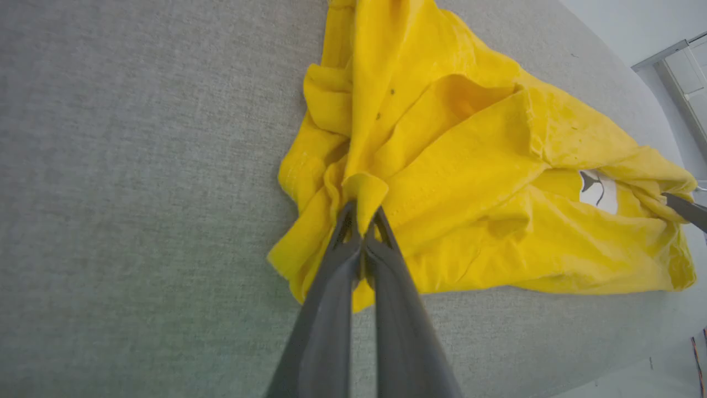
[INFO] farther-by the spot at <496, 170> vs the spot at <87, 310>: 2 inches
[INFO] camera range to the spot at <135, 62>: 5 inches
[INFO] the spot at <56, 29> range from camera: 4 inches
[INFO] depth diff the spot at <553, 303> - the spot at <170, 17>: 3 inches
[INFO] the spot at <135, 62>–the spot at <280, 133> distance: 3 inches
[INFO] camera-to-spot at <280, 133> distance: 6 inches
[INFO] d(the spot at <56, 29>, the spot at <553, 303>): 14 inches
